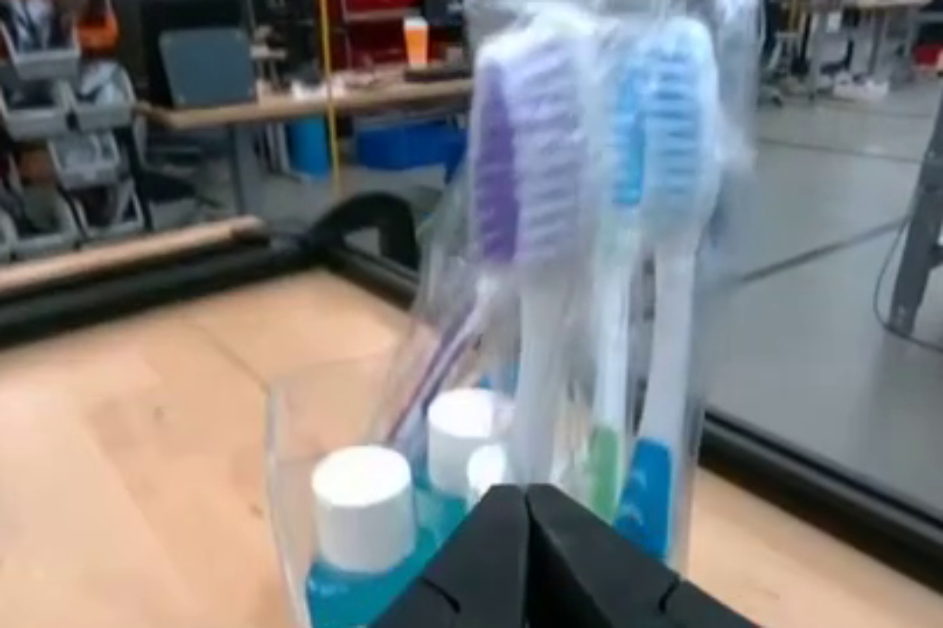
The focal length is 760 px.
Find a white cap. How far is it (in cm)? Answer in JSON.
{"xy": [362, 475], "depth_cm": 17.5}
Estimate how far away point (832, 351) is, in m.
2.301
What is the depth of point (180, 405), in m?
0.402
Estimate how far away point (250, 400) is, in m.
0.402
